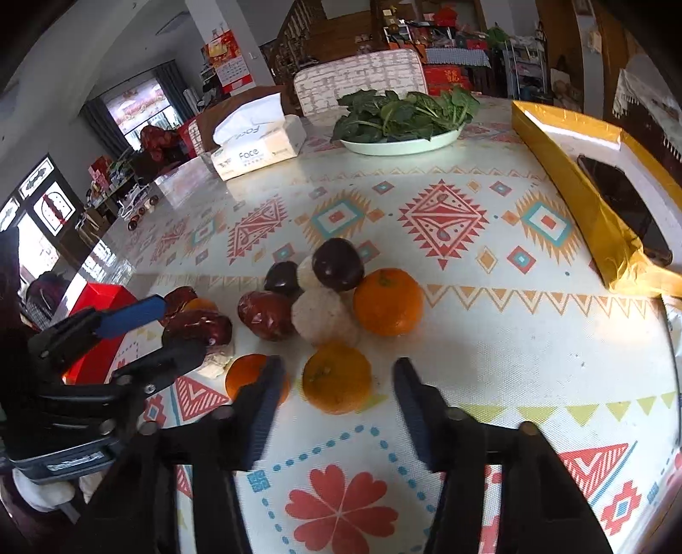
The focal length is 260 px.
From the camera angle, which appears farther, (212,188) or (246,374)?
(212,188)

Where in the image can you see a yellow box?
[574, 197]

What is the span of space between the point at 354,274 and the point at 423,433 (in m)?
0.08

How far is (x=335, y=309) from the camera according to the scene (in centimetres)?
12.6

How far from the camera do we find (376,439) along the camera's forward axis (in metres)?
0.11

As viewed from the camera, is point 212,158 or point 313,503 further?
point 212,158

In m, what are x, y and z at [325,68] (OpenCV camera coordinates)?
(-0.035, -0.703, 0.590)

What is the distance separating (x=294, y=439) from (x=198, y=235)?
0.911 feet

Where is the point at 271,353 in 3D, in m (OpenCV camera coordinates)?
(-0.041, 0.037, 0.159)

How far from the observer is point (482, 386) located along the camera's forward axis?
11.0 centimetres

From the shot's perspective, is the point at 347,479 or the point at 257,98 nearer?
the point at 347,479

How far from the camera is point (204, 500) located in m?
0.04

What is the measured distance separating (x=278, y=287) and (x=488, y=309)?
0.424 ft

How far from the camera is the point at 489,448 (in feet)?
0.20

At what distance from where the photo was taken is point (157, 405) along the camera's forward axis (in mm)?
159

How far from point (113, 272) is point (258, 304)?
44.5 cm

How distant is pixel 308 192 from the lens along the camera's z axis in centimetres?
26.8

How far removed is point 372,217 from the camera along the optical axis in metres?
0.21
